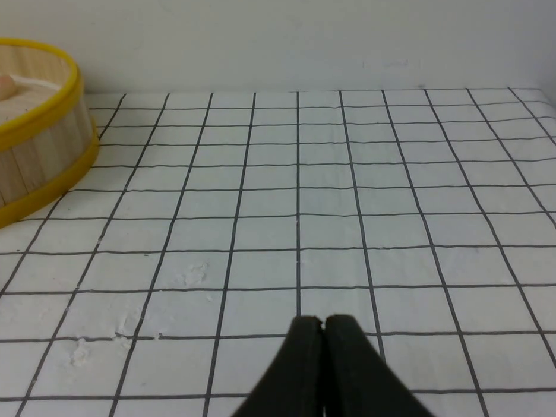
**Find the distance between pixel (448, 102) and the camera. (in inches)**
22.0 in

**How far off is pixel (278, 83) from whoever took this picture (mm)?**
591 mm

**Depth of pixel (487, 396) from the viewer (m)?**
0.275 m

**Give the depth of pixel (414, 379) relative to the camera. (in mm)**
285 mm

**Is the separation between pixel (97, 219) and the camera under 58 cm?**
yes

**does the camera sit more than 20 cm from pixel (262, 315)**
yes

